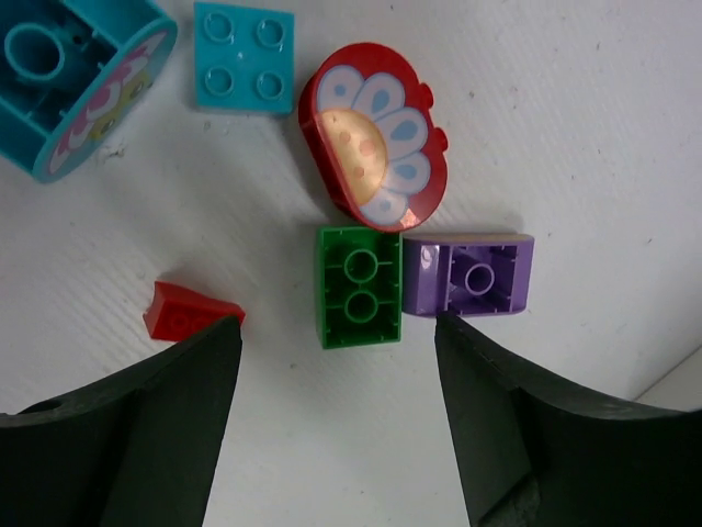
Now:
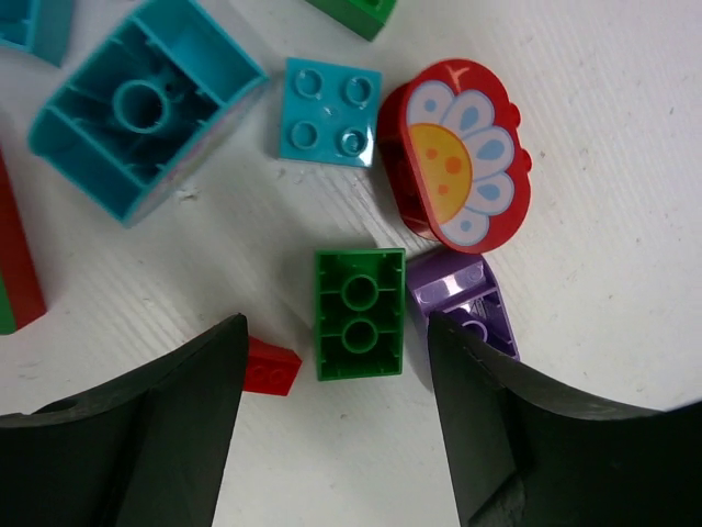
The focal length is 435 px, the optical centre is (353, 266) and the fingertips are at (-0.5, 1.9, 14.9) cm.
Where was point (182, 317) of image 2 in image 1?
[121, 277]
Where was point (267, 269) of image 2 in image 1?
[203, 225]
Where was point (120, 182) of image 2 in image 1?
[26, 135]
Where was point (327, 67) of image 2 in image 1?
[235, 10]
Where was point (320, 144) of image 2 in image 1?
[237, 89]
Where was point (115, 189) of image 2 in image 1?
[23, 143]
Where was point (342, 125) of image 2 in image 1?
[257, 69]
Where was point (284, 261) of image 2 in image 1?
[221, 217]
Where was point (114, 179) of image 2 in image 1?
[21, 133]
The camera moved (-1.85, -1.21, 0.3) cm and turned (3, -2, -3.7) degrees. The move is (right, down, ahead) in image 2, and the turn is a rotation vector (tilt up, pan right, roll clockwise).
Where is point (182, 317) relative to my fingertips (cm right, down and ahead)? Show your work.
Same point in image 1: (121, 277)
Lens distortion: small
Without the rotation = (121, 277) rotated by (-3, 2, 3.7) degrees = (139, 285)
Disparity in x = 139 - 182 = -43 px
Pixels from centre = 139 - 353 = -214 px
Depth = (focal length × move right - pixels from centre × move ahead) / disparity = (435 × (-1.85) - (-214) × 0.3) / (-43) = (-804.75 - (-64.2)) / (-43) = -740.55 / (-43) = 17.2 cm
Right of the camera = (x - centre x) × depth / focal length = (182 - 353) × 17.2 / 435 = -6.8 cm
Down from the camera = (y - centre y) × depth / focal length = (317 - 266) × 17.2 / 435 = 2.0 cm
Offset = (right, down, depth) - fingertips = (-6.8, 2.0, 17.2) - (-0.5, 1.9, 14.9) = (-6.3, 0.1, 2.3) cm
Would closing now pinch that exact spot? no
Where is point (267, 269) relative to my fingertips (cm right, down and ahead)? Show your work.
Same point in image 1: (203, 225)
Lens distortion: small
Without the rotation = (203, 225) rotated by (-3, 2, 3.7) degrees = (223, 239)
Disparity in x = 223 - 267 = -44 px
Pixels from centre = 223 - 353 = -130 px
Depth = (focal length × move right - pixels from centre × move ahead) / disparity = (435 × (-1.85) - (-130) × 0.3) / (-44) = (-804.75 - (-39)) / (-44) = -765.75 / (-44) = 17.4 cm
Right of the camera = (x - centre x) × depth / focal length = (267 - 353) × 17.4 / 435 = -3.4 cm
Down from the camera = (y - centre y) × depth / focal length = (269 - 266) × 17.4 / 435 = 0.1 cm
Offset = (right, down, depth) - fingertips = (-3.4, 0.1, 17.4) - (-0.5, 1.9, 14.9) = (-2.9, -1.8, 2.5) cm
Would closing now pinch that exact spot? no
